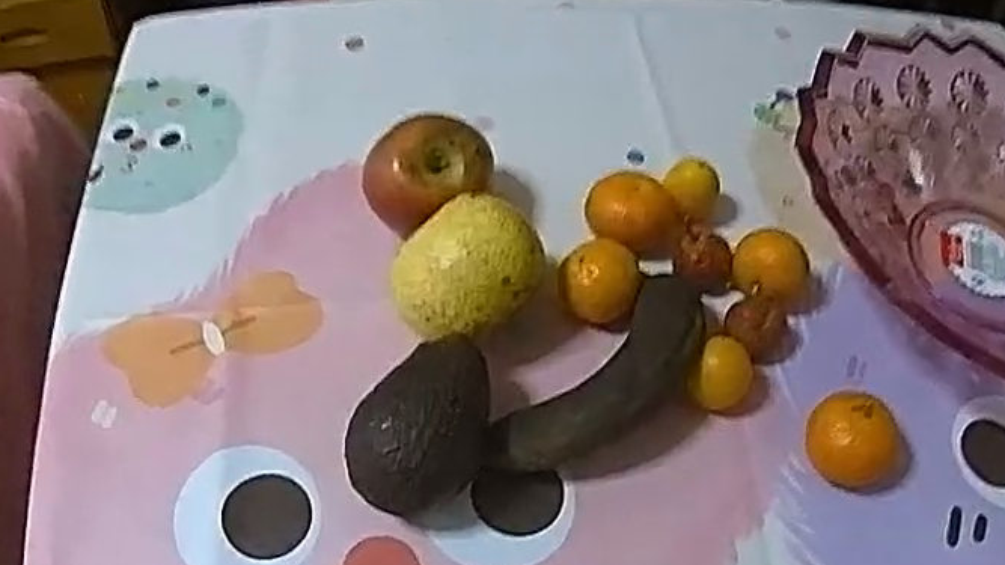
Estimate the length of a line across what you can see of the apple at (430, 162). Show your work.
True span ~ 6.5 cm
Endpoints: (366, 198), (481, 134)
Apparent span = sqrt((481 - 366)**2 + (198 - 134)**2) = 132 px
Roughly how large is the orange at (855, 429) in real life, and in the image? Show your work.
True span ~ 4.4 cm
Endpoints: (855, 392), (855, 488)
Apparent span = 488 - 392 = 96 px
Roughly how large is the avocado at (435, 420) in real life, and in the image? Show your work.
True span ~ 7.4 cm
Endpoints: (361, 495), (486, 371)
Apparent span = sqrt((486 - 361)**2 + (495 - 371)**2) = 176 px
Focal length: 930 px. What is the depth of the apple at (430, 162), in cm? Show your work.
Depth = focal length * true span / apparent span = 930 * 6.5 / 132 = 45.8 cm
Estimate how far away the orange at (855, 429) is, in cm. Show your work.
Depth = focal length * true span / apparent span = 930 * 4.4 / 96 = 42.6 cm
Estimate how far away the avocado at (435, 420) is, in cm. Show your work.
Depth = focal length * true span / apparent span = 930 * 7.4 / 176 = 39.1 cm
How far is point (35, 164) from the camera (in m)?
0.70
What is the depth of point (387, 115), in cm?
52.3
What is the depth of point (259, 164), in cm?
49.5
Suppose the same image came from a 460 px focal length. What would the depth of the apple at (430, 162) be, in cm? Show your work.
Depth = focal length * true span / apparent span = 460 * 6.5 / 132 = 22.7 cm
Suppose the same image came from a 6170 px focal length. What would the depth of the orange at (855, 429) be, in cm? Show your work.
Depth = focal length * true span / apparent span = 6170 * 4.4 / 96 = 282.8 cm
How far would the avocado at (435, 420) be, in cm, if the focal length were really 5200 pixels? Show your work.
Depth = focal length * true span / apparent span = 5200 * 7.4 / 176 = 218.6 cm
